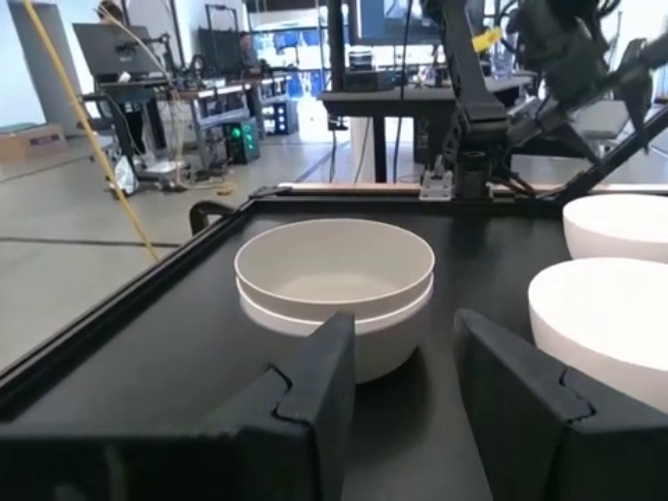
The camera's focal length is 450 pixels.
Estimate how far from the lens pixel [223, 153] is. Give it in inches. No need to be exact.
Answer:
Around 199in.
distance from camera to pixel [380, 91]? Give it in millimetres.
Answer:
Around 1272mm.
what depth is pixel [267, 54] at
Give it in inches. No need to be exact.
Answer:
Around 207in.
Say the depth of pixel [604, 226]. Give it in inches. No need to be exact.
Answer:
Around 20in.
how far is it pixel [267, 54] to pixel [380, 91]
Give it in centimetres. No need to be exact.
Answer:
Around 447cm.
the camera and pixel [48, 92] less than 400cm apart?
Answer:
No.
